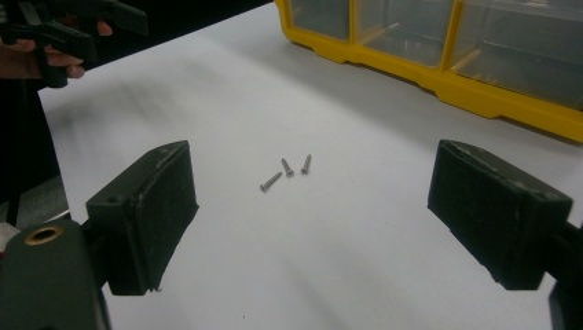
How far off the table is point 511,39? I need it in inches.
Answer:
2.5 inches
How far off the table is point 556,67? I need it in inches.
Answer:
2.0 inches
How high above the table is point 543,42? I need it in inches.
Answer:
2.6 inches
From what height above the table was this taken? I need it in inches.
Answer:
7.2 inches
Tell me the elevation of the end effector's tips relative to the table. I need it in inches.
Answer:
4.0 inches
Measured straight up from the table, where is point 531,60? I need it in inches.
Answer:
2.0 inches
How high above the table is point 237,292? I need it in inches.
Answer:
0.0 inches
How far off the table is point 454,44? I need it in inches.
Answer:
2.0 inches
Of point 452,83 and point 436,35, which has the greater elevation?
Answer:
Point 436,35
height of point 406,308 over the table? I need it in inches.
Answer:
0.0 inches
